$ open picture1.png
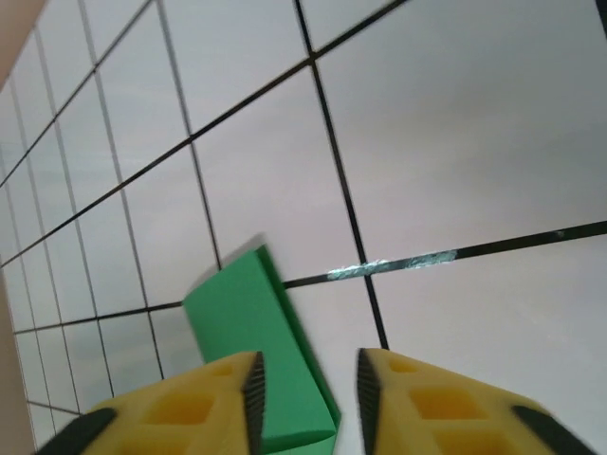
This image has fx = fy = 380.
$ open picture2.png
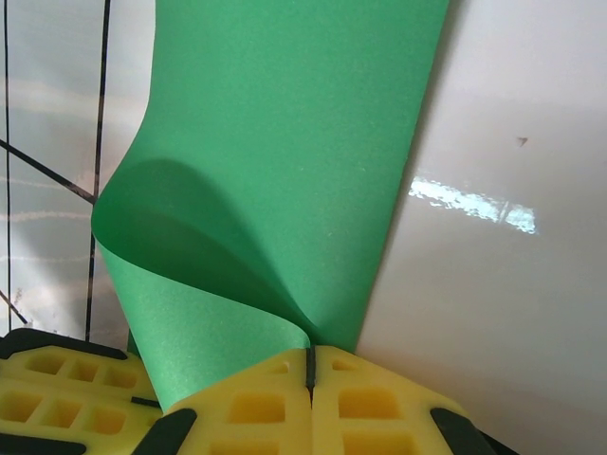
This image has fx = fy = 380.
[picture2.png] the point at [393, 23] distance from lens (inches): 2.8
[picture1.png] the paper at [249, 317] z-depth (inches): 8.5
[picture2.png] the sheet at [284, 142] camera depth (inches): 3.5
